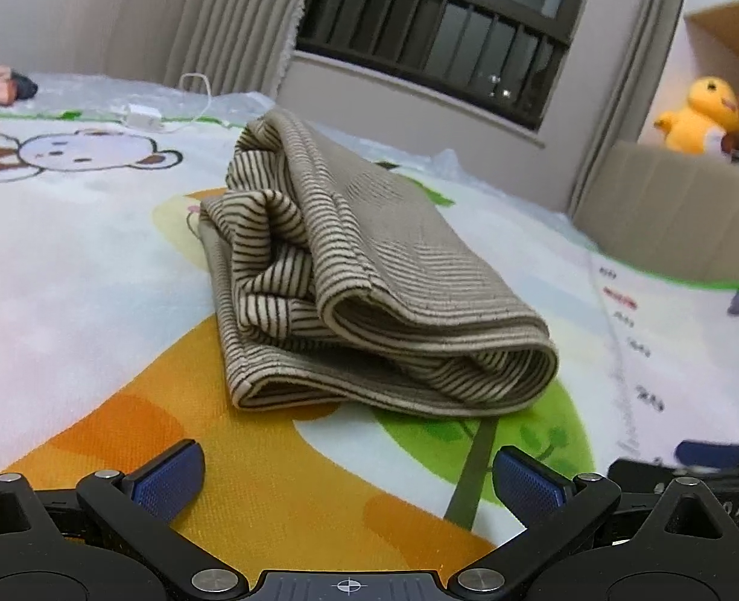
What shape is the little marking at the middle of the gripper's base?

A circle with a cross through it

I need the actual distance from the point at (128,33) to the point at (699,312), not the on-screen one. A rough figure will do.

222cm

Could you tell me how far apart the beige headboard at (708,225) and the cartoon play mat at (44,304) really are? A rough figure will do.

90cm

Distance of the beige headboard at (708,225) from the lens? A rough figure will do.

63cm

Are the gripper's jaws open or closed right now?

The gripper is open, with a wide gap between its two jaws.

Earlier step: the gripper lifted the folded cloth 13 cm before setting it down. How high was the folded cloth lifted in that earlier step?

13 cm

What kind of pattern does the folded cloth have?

It has thin dark stripes on a beige background.

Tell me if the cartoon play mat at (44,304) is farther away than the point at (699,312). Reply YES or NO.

NO

